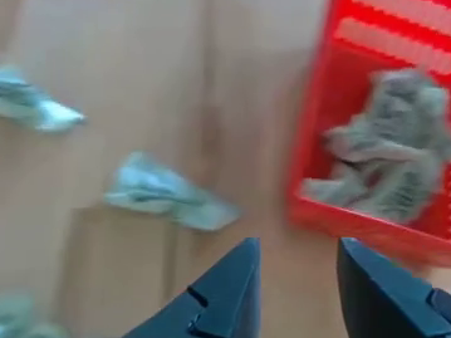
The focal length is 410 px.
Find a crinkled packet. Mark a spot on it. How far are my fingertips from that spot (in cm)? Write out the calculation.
Where the fingertips would meet: pixel (308, 260), depth: about 10.9 cm
Crinkled packet: pixel (150, 190), depth: about 18.9 cm
Ahead = object depth - fingertip depth = 18.9 - 10.9 = 8.0 cm
Right of the fingertips: about -6.5 cm
Down from the fingertips: about -1.8 cm
Straight-line distance = sqrt(ahead^2 + right^2 + down^2) = sqrt(8.0^2 + (-6.5)^2 + (-1.8)^2) = 10.5 cm
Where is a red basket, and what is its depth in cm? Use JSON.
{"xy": [406, 21], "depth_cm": 23.5}
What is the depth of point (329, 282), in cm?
19.8
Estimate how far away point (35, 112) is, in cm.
18.6
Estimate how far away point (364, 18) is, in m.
0.238
